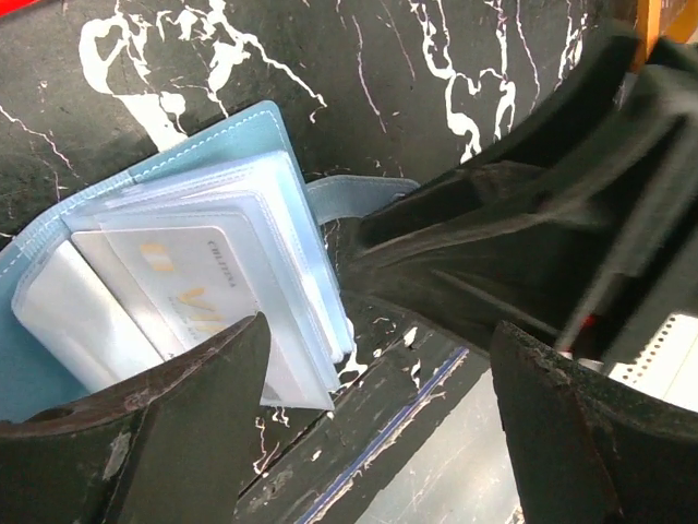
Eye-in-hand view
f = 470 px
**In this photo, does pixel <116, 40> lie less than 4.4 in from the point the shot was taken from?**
no

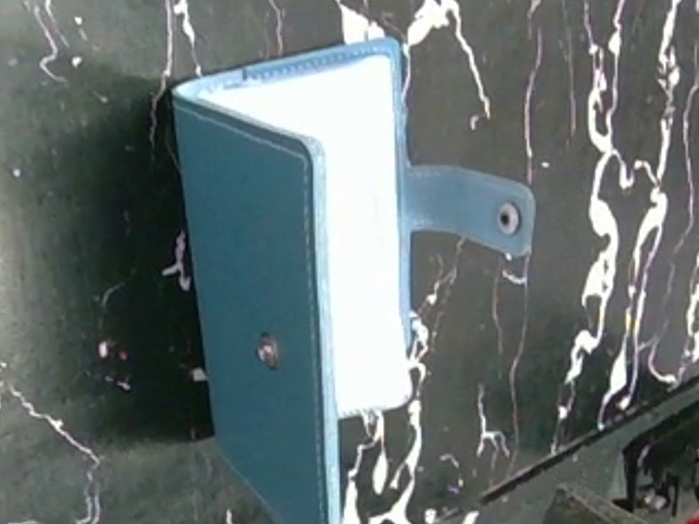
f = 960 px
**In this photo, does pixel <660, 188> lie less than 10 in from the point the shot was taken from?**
no

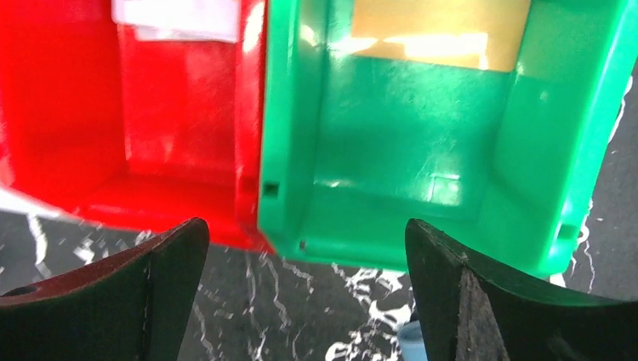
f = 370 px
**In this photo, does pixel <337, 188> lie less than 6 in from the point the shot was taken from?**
no

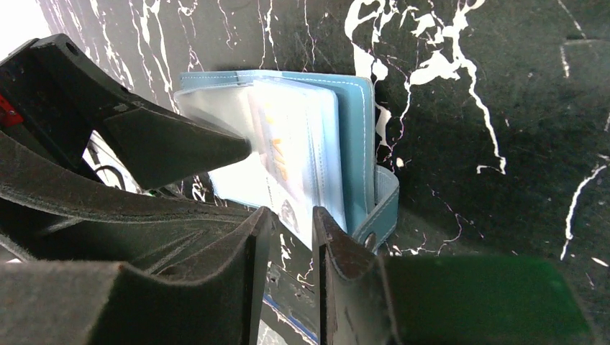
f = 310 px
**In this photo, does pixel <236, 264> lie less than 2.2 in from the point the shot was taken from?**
no

